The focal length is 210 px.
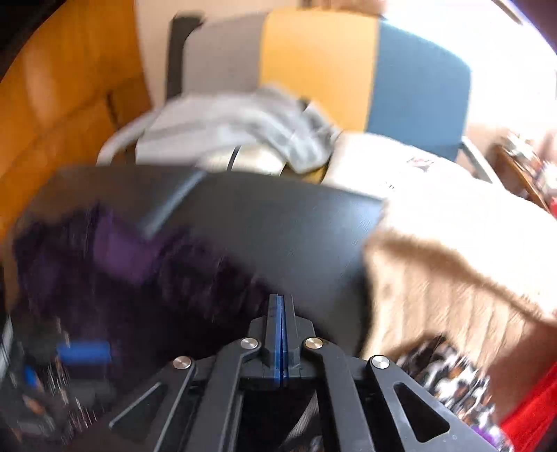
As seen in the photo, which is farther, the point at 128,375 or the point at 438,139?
the point at 438,139

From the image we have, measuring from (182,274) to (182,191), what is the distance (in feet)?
0.494

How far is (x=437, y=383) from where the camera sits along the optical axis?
3.42 inches

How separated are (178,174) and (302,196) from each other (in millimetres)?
206

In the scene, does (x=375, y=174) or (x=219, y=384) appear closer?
(x=219, y=384)

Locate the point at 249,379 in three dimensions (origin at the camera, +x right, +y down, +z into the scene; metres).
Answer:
(-0.011, 0.051, 0.069)

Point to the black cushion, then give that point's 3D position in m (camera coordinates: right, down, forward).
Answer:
(279, 223), at (0.001, -0.024, 0.243)

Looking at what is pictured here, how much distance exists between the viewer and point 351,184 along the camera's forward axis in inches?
16.59

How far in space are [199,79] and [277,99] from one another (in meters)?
0.407

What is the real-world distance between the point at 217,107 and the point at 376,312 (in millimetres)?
662

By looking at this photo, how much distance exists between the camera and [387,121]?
1.809 feet

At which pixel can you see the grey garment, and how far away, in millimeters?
(237,129), 504 millimeters

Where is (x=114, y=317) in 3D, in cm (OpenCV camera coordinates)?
(-16.4, 7.4, 16.0)

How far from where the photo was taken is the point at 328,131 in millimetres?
583

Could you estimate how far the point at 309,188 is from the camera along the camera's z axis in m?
0.277

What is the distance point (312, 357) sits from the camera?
77 millimetres

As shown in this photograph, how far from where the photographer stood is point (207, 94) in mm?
680

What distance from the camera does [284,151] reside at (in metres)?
0.515

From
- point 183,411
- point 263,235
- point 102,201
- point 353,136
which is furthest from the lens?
point 353,136
